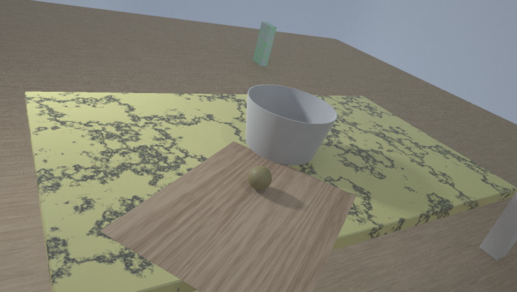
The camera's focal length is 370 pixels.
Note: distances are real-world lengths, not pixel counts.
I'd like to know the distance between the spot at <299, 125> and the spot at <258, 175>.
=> 5.4 inches
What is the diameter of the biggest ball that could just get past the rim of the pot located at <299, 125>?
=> 7.6 inches
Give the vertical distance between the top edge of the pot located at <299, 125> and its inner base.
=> 4.1 inches
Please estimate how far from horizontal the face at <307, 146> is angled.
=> 79 deg
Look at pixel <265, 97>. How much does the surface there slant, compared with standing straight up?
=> 10 deg
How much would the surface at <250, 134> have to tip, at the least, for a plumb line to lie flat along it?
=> 11 deg
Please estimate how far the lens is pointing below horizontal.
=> 27 deg
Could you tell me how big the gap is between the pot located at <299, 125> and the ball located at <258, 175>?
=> 3.3 inches
